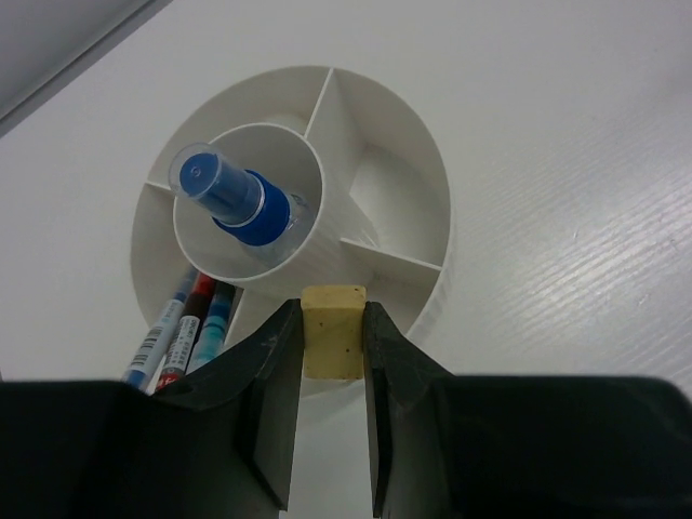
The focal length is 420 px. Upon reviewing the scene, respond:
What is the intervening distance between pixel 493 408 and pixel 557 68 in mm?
277

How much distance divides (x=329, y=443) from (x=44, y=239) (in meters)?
0.277

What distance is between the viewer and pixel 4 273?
33.7 centimetres

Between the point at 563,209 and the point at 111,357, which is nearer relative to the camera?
the point at 563,209

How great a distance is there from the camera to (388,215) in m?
0.252

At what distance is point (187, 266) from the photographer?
0.214m

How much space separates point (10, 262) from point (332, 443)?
30.1cm

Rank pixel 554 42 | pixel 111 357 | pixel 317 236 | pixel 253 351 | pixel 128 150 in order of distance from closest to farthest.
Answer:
pixel 253 351 < pixel 317 236 < pixel 554 42 < pixel 111 357 < pixel 128 150

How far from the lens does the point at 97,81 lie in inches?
13.81

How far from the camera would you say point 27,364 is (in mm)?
313

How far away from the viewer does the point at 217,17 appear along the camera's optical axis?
330 mm

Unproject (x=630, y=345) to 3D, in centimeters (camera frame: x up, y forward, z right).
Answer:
(-4.1, 21.1, 14.3)

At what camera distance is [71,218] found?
330 mm

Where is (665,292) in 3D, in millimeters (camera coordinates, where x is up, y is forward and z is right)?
(-14, 212, 161)

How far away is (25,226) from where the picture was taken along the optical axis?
34.2cm

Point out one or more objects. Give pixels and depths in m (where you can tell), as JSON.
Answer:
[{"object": "blue-capped bottle", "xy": [233, 195], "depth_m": 0.116}, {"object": "round white container", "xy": [433, 173]}, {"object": "tan block", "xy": [333, 330], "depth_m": 0.136}, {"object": "pens", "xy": [191, 330], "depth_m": 0.171}]

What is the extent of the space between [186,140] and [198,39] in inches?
7.18
